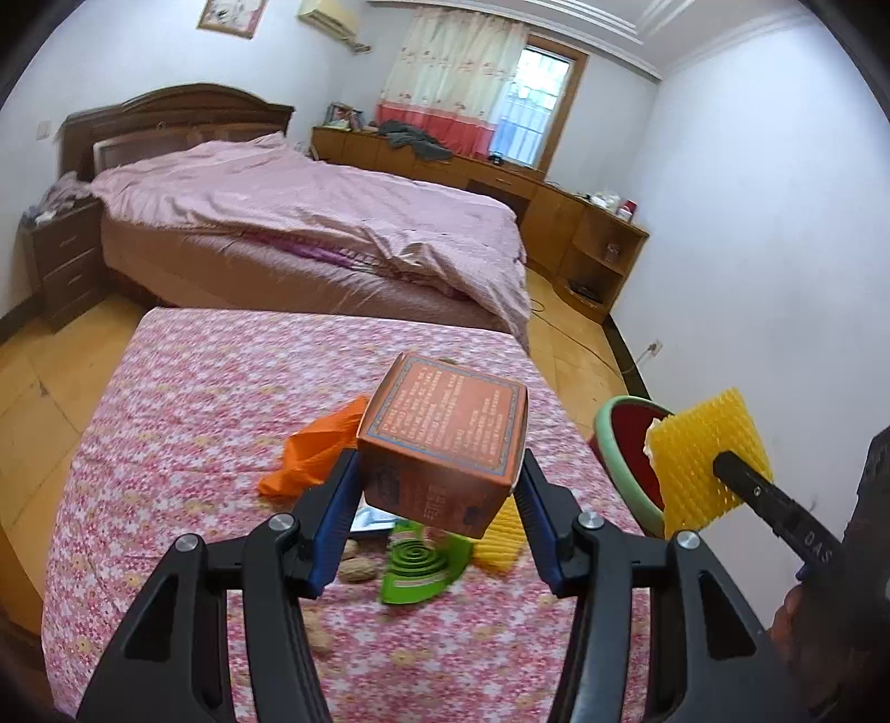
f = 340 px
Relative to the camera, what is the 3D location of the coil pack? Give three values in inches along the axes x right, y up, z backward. -0.5, -5.4, -8.1
